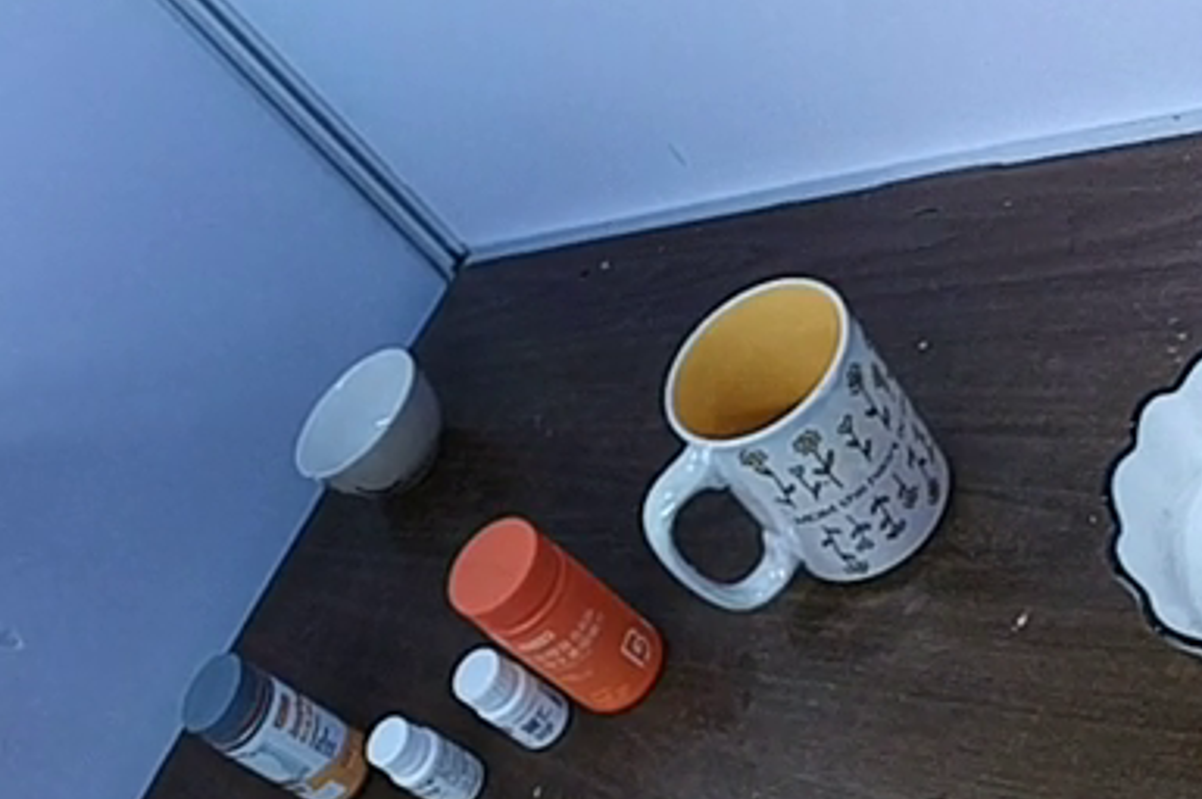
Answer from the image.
Operator: The orange bottle at pixel (526, 591) is how far from the camera?
Robot: around 45.3 centimeters
Operator: I want to know how far the orange bottle at pixel (526, 591) is from the white bottle at pixel (488, 685).
Robot: around 7.3 centimeters
Operator: How much is the width of the orange bottle at pixel (526, 591)?
Robot: around 5.0 centimeters
